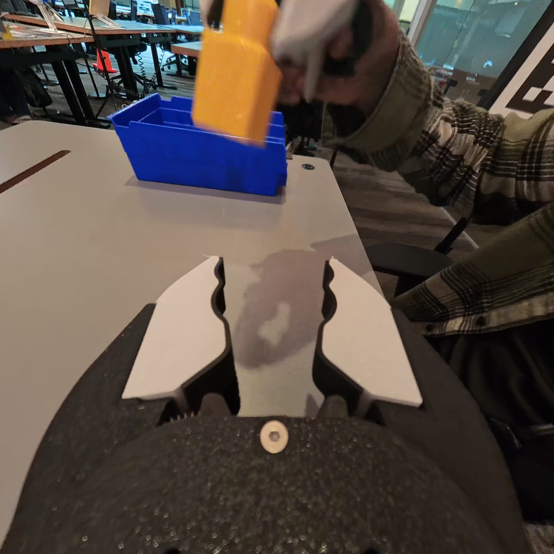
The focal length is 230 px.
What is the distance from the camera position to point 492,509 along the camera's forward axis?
0.044 m

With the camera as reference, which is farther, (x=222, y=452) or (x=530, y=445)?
(x=530, y=445)

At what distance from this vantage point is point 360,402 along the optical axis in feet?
0.210

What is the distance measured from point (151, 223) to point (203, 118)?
0.290m

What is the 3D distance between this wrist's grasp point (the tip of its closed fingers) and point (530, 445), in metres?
0.278

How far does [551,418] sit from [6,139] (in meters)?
0.946

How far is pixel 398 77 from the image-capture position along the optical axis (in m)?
0.213

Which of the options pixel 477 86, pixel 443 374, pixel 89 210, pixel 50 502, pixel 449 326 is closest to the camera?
pixel 50 502

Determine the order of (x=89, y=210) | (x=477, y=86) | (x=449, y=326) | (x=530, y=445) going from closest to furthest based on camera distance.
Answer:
(x=530, y=445), (x=449, y=326), (x=89, y=210), (x=477, y=86)

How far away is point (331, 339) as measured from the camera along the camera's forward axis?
7.7 cm

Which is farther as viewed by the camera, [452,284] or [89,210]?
[89,210]

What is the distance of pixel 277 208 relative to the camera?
1.440 ft

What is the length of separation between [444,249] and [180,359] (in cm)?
83.6

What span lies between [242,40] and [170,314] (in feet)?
0.396

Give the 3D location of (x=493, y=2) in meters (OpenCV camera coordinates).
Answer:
(2.018, -2.559, 2.168)

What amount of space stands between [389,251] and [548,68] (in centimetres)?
43.9

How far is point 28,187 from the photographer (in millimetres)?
382

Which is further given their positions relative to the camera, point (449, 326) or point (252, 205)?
point (252, 205)

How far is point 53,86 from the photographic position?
10.594 feet

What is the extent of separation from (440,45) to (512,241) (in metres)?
3.864

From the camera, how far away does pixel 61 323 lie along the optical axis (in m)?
0.232

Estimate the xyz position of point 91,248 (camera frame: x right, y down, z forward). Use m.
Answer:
(-0.246, -0.038, 0.308)

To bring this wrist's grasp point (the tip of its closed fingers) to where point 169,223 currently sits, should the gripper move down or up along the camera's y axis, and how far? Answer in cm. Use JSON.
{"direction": "up", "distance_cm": 7.5}

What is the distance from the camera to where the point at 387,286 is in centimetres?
136.6

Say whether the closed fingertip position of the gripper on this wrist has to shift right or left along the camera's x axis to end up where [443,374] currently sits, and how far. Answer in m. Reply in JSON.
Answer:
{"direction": "right", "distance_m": 0.049}

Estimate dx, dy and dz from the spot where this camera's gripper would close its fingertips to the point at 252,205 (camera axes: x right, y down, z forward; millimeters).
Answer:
(-45, -124, 291)

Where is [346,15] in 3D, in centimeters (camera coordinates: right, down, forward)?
(3.6, -13.3, 11.9)
